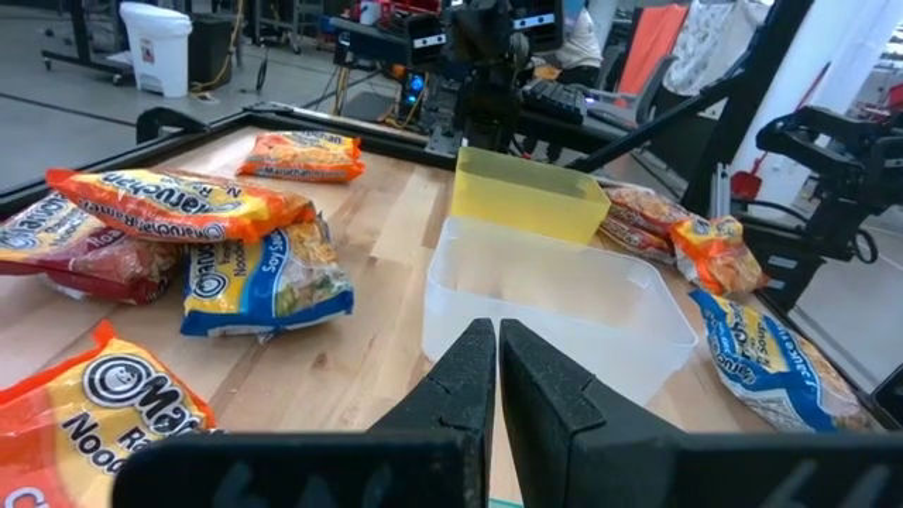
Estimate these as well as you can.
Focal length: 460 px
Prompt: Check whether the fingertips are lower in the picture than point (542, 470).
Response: No.

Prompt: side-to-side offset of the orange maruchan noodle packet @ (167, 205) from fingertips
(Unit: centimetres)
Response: 20.5 cm left, more or less.

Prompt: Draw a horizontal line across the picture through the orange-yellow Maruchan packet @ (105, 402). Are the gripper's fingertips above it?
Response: Yes.

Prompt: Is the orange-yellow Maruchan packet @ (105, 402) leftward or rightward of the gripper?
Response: Left.

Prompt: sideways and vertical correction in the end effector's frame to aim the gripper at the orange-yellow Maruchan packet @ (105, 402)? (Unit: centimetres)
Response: It's 14.7 cm left and 5.8 cm down in the gripper's frame.

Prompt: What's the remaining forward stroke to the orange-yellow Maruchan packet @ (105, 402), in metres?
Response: Around 0.049 m to go.

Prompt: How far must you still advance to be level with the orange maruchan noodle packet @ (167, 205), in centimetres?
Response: About 20.2 cm along the axis.

